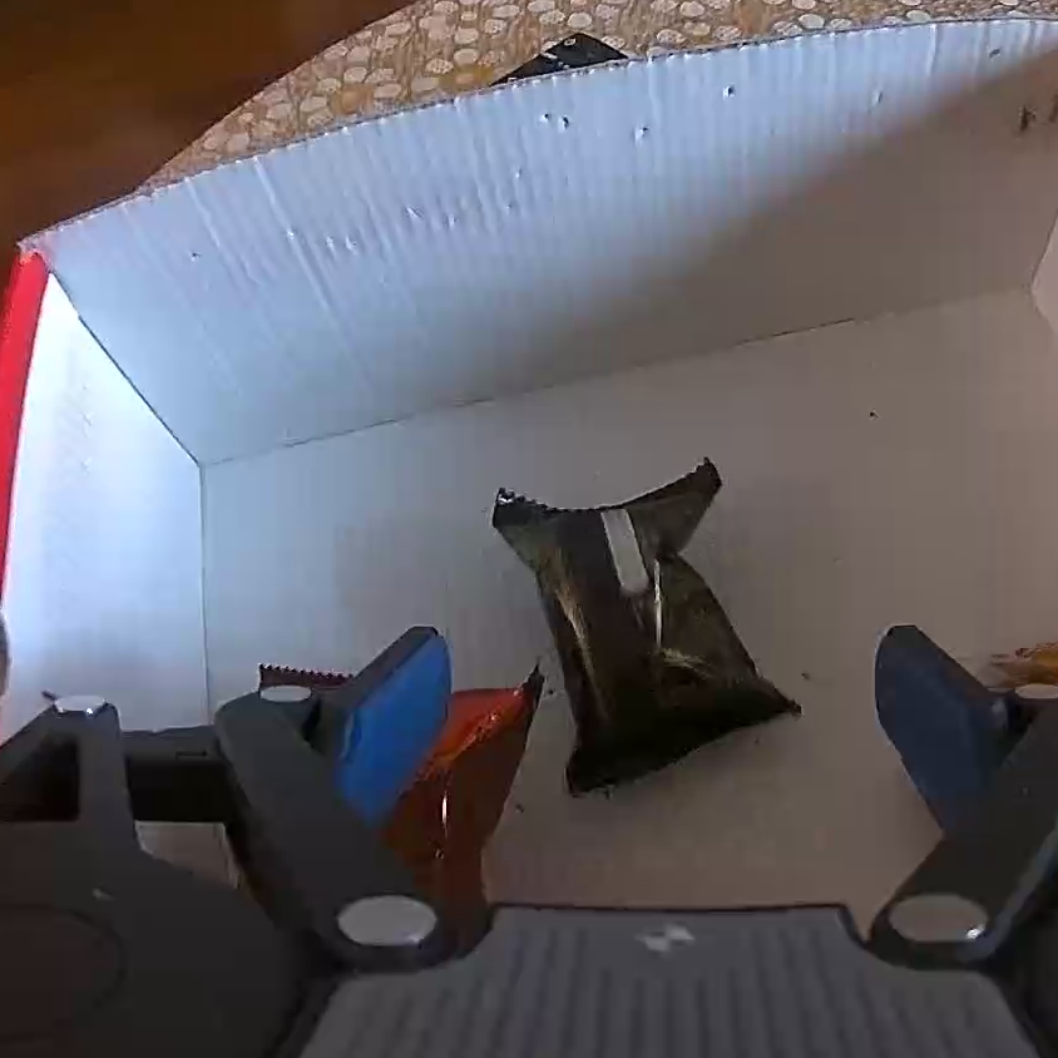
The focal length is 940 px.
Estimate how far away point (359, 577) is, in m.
0.25
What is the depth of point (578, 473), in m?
0.27
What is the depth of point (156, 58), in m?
1.21
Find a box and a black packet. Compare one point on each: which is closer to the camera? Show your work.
Box: at (963, 295), depth ~ 28.7 cm
Black packet: at (657, 668), depth ~ 20.5 cm
Depths: 20.5 < 28.7
Closer: black packet
